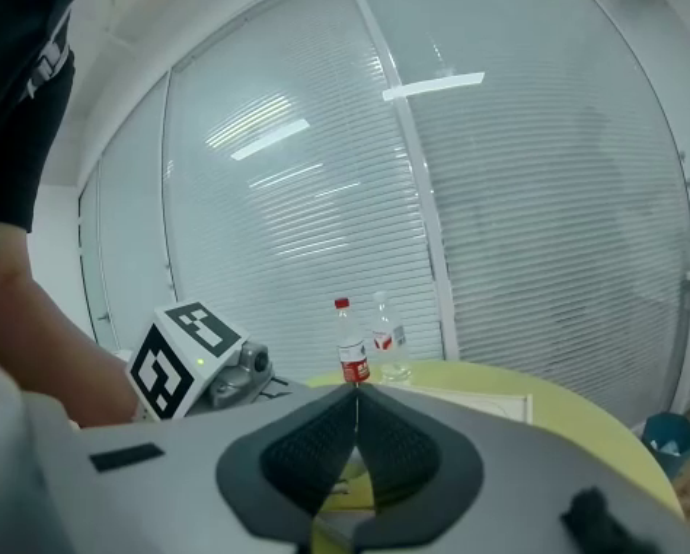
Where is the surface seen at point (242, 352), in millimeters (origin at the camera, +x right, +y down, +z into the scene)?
(-89, 65, 177)

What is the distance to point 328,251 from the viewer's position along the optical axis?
68.4 centimetres

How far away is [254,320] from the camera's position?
80.9 cm

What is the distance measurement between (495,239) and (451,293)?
0.644 ft

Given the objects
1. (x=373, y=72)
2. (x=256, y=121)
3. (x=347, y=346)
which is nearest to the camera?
(x=347, y=346)

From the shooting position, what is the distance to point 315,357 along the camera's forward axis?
0.749m

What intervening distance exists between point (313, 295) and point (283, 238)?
0.219 meters

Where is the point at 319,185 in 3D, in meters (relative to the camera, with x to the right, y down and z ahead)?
(-0.082, -0.289, 0.666)

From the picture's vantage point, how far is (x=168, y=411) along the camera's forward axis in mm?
115

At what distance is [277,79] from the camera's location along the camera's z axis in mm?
661

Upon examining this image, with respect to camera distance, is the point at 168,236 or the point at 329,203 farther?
the point at 168,236

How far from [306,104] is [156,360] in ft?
2.749

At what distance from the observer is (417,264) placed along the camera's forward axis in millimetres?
610

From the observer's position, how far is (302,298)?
0.733 meters

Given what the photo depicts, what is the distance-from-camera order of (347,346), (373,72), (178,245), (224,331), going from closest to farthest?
1. (224,331)
2. (347,346)
3. (373,72)
4. (178,245)

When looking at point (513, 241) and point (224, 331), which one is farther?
point (513, 241)

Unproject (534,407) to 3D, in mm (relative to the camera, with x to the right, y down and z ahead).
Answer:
(342, 238, 284)

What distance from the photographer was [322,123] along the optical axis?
25.04 inches

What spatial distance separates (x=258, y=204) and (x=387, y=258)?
0.494m

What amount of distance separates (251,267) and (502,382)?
83.9cm

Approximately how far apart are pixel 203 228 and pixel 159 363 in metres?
0.898

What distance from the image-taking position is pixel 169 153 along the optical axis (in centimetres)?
86.7

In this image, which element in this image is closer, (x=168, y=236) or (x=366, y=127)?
(x=366, y=127)
